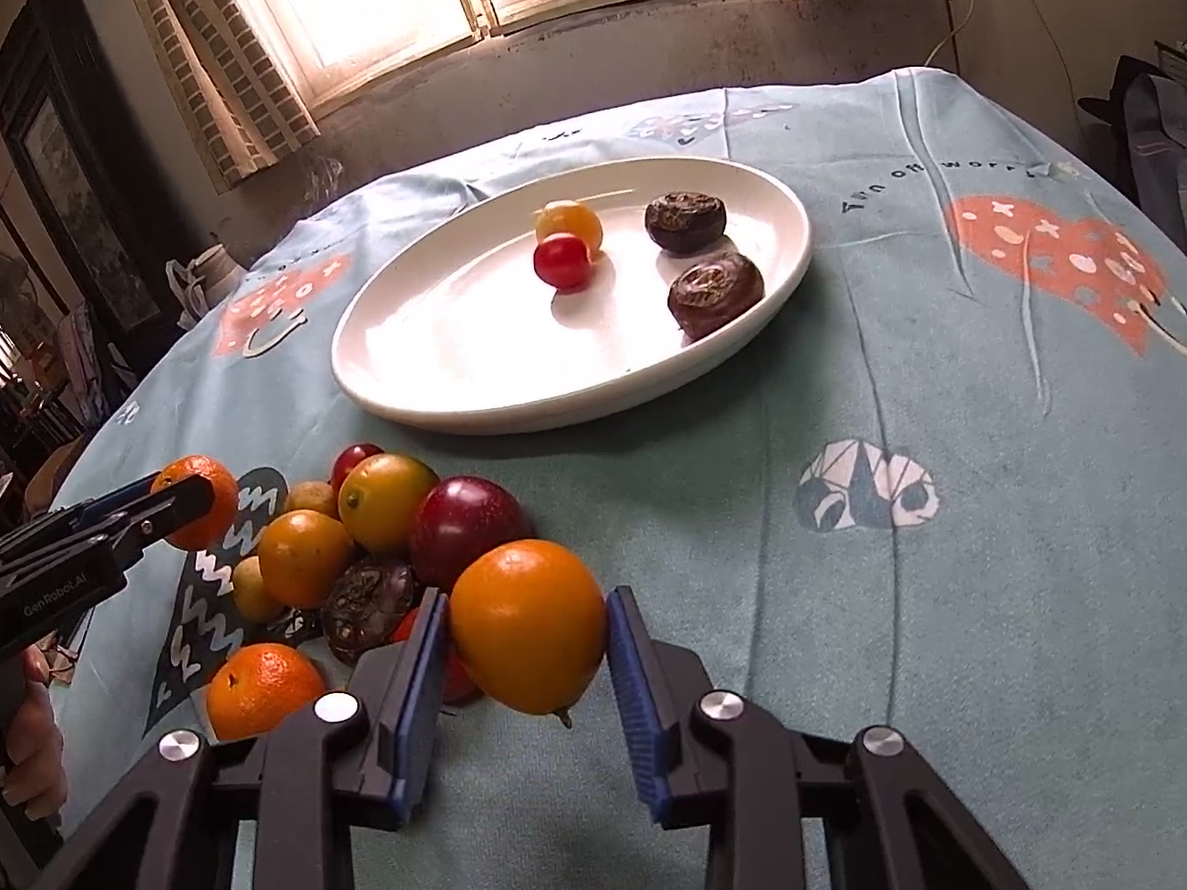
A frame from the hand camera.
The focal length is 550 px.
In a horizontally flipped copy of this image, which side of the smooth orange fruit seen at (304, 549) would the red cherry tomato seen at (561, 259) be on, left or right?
left

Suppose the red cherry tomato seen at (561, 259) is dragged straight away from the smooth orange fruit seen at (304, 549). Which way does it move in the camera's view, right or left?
right

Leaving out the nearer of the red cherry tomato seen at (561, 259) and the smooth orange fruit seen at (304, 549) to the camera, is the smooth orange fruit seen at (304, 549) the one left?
no

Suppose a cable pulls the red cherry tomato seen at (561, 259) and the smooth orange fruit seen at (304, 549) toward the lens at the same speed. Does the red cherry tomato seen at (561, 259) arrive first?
no

